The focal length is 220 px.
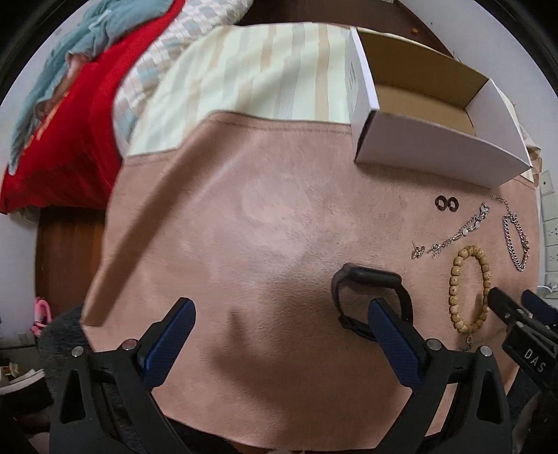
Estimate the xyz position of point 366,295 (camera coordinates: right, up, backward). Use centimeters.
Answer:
(6.6, -4.5, -15.2)

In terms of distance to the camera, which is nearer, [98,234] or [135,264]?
[135,264]

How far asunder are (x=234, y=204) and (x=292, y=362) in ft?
0.45

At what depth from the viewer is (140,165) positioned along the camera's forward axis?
19.1 centimetres

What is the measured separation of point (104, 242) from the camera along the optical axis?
19.0cm

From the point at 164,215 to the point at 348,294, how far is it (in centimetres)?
17.0

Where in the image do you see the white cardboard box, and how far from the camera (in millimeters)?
[432,153], 130 millimeters

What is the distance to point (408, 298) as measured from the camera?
14.2 centimetres

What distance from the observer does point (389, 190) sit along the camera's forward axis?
0.16 metres

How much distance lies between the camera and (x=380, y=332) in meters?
0.10

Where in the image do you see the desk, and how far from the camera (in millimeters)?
[265,223], 169 millimeters

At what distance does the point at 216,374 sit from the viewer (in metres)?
0.15

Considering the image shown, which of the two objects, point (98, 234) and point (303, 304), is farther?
point (98, 234)

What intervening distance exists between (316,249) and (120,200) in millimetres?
217

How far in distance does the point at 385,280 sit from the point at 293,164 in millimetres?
117

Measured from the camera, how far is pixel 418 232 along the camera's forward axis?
15.4 centimetres

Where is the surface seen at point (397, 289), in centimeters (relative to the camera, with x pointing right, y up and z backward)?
(9.1, -4.1, -14.5)

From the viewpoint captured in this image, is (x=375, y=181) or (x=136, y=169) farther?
(x=136, y=169)

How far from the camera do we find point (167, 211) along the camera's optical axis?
17.2 centimetres
